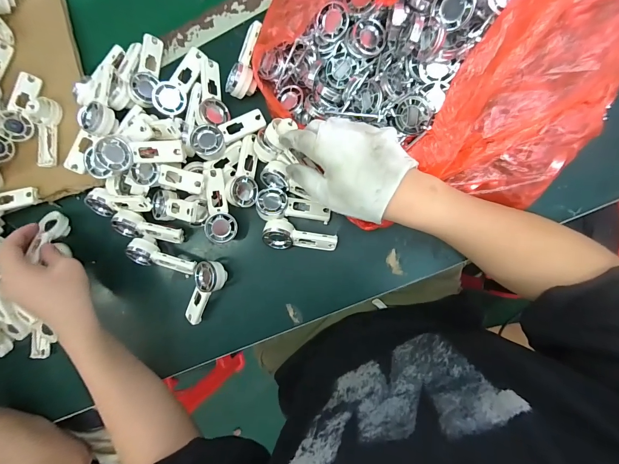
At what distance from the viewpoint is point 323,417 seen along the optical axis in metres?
0.390

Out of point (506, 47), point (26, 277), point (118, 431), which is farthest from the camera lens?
point (118, 431)

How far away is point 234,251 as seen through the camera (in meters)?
0.429

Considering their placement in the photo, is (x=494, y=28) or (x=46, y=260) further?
(x=46, y=260)

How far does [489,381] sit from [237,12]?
1.755 feet

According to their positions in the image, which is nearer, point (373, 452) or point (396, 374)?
point (373, 452)

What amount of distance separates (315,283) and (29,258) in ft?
1.216

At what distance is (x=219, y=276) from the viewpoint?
39.3cm

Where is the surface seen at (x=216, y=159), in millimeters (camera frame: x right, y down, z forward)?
(-119, -93, 393)

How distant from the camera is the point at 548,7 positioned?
24.9 centimetres

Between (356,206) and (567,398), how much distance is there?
0.227 meters

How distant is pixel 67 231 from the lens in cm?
44.8

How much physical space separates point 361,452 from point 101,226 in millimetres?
479

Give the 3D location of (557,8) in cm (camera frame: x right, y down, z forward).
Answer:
(20.2, -18.2, 25.0)

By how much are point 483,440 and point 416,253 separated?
20.0 cm

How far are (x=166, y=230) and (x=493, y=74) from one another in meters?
0.408

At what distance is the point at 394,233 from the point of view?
1.275 feet

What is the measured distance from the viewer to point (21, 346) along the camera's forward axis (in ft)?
1.492

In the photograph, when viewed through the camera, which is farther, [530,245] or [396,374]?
[396,374]

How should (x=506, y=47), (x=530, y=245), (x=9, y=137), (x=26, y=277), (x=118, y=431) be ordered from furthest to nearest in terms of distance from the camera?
(x=9, y=137), (x=118, y=431), (x=26, y=277), (x=530, y=245), (x=506, y=47)

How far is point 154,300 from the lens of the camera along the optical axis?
0.469 meters

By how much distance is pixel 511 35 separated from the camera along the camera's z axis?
265 mm

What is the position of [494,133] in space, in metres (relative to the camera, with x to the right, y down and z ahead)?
(0.180, -0.096, 0.299)
